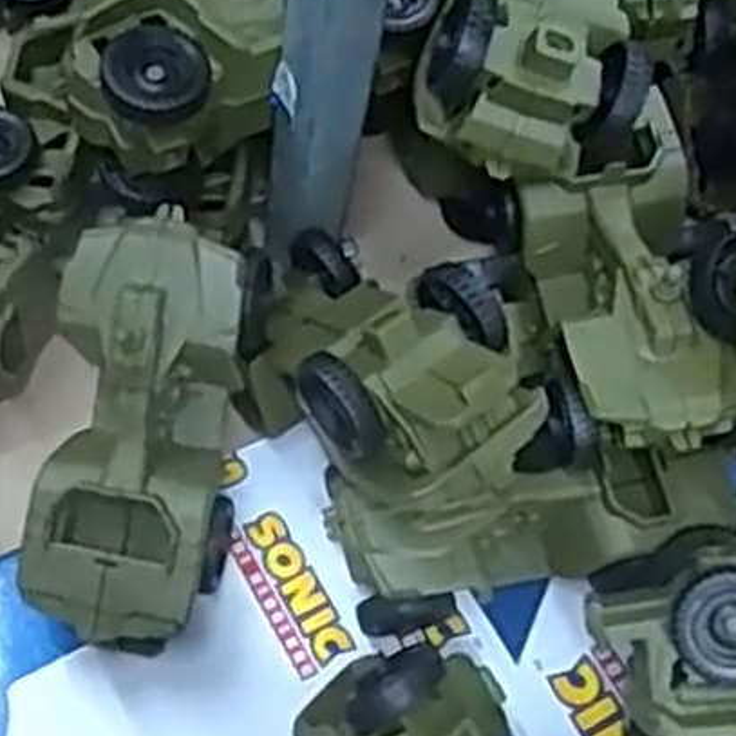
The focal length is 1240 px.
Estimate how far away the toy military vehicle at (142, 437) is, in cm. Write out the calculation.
Opposite edges: (174, 218), (108, 648)
Physical span ≈ 19.0 cm
Apparent span = √((174 - 108)² + (648 - 218)²) = 435 px
Depth = focal length · physical span / apparent span = 1240 · 19.0 / 435 = 54.2 cm
